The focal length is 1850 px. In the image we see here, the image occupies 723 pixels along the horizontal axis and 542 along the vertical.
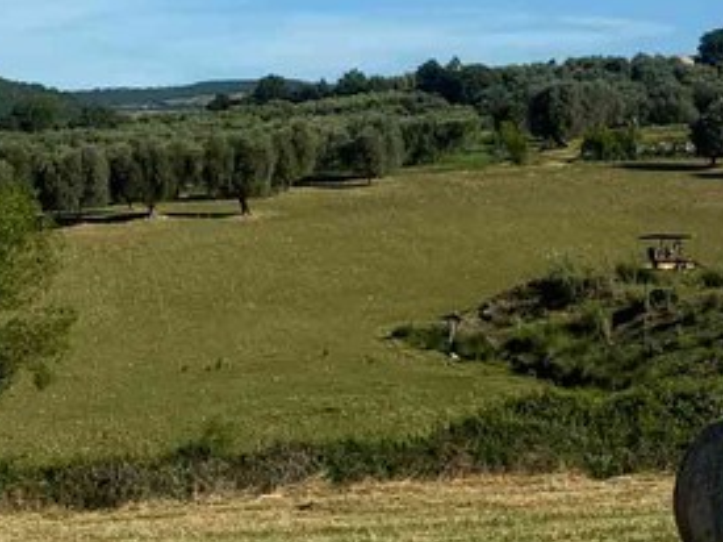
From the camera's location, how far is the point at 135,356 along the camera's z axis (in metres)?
63.2

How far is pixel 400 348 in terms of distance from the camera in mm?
62078

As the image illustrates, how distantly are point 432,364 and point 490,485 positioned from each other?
28.6 m

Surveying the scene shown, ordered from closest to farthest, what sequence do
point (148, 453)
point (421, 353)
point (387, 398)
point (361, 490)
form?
point (361, 490), point (148, 453), point (387, 398), point (421, 353)

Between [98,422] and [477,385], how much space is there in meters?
11.2

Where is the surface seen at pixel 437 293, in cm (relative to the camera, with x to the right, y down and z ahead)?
(287, 88, 7453)

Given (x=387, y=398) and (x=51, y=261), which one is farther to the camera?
(x=387, y=398)

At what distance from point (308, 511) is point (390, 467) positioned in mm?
4208

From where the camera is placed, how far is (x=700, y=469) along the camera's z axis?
43.1 feet

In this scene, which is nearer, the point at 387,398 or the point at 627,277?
the point at 387,398

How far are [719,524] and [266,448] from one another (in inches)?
800

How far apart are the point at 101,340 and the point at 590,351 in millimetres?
19575

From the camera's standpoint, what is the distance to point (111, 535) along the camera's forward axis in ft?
79.0

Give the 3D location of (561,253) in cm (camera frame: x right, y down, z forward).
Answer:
(835, -74, 8181)

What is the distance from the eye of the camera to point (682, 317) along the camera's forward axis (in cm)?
5924

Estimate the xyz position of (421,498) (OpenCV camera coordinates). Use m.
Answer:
(0.84, 3.35, 27.78)

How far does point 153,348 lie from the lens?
65.0 meters

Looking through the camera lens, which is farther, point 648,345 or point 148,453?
point 648,345

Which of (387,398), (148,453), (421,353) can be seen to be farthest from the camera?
(421,353)

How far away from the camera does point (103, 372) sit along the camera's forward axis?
5982 cm

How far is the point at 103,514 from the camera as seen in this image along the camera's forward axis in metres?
28.0

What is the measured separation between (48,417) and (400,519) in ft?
89.6

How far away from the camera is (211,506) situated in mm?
28277
